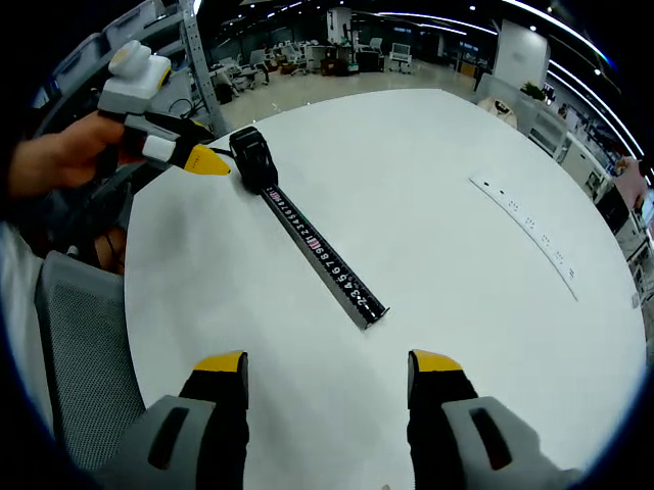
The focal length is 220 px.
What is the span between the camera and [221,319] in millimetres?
198

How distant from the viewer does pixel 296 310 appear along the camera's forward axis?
0.202m

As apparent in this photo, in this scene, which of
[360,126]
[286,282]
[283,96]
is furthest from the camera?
[283,96]

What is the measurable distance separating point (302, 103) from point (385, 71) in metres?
2.890

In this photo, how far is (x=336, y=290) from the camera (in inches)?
8.04

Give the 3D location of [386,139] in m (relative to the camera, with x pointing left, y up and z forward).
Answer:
(-0.105, 0.215, 0.365)

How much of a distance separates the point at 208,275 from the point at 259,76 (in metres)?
4.971

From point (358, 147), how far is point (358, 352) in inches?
12.77

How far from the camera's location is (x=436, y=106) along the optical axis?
0.501 m

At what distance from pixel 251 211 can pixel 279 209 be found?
47mm

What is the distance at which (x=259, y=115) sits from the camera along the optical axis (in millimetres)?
2321

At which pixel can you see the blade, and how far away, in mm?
[327,263], 213 mm

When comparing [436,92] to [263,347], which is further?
[436,92]

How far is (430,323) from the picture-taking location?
188 mm

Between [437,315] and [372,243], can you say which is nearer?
[437,315]

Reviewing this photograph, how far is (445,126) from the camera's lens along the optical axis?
41.6cm

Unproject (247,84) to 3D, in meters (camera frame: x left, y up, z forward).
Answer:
(1.688, 3.382, 3.146)

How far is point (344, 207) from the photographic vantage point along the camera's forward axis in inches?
10.63
